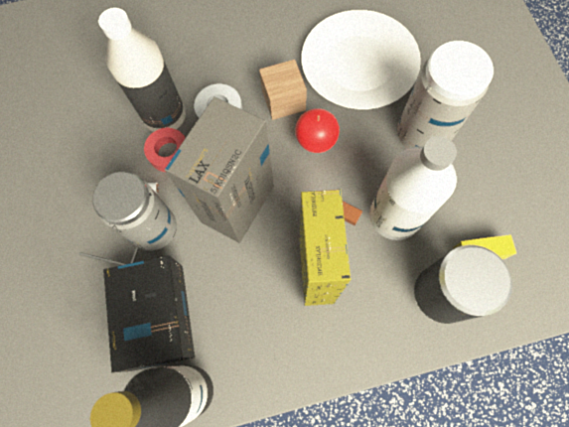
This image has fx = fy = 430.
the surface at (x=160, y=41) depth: 68.5 cm
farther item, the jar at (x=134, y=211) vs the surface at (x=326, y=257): the jar at (x=134, y=211)
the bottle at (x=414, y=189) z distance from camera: 43.8 cm
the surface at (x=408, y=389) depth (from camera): 115.8 cm
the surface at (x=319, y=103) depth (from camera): 64.2 cm
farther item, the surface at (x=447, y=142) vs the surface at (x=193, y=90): the surface at (x=193, y=90)
